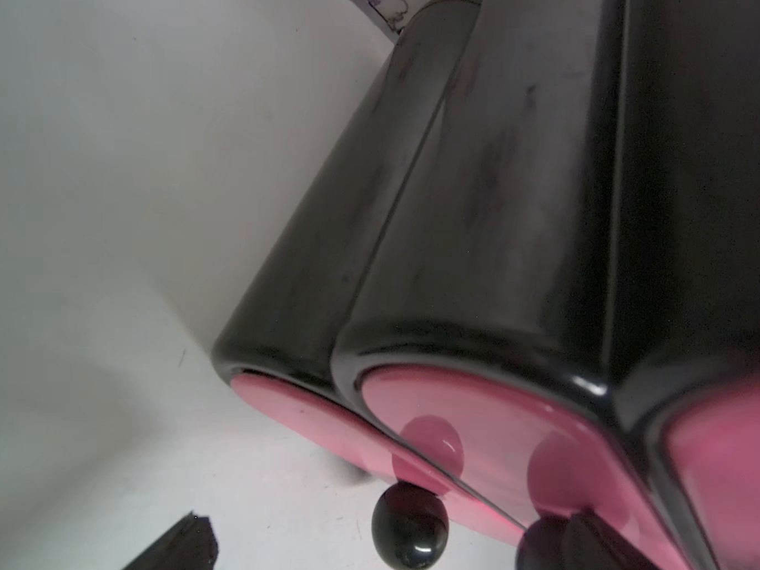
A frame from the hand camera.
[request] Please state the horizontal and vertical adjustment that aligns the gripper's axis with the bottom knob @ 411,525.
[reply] 0.007m right and 0.032m down
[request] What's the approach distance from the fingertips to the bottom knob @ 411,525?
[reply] 0.025m
